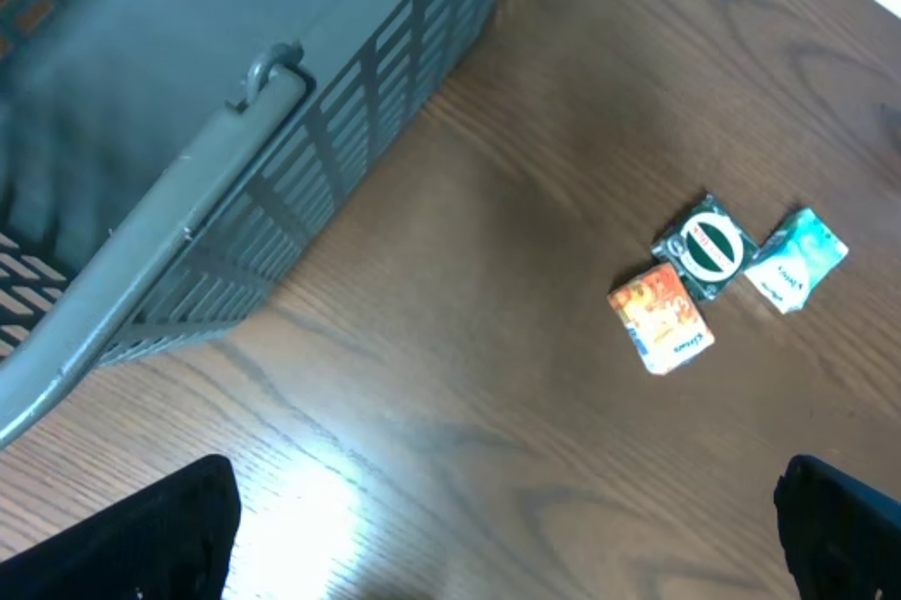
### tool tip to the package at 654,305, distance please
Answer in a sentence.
The distance from the fingertips to the package at 654,305 is 0.354 m.

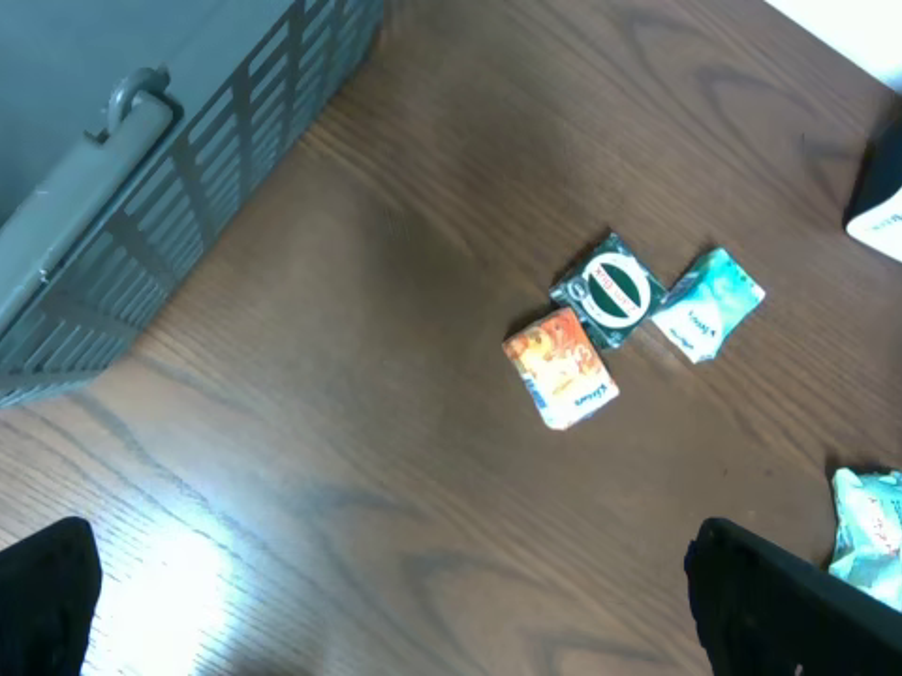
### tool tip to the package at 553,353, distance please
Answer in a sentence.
The distance from the fingertips to the package at 553,353 is 0.354 m.

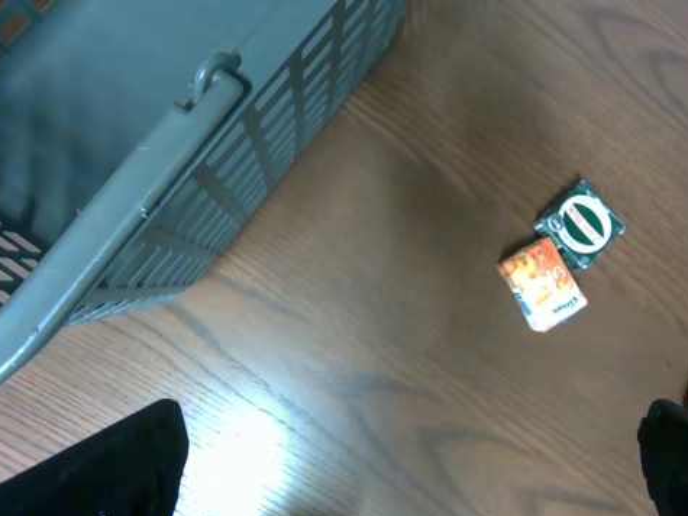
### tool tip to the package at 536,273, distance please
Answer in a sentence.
The distance from the fingertips to the package at 536,273 is 0.354 m.

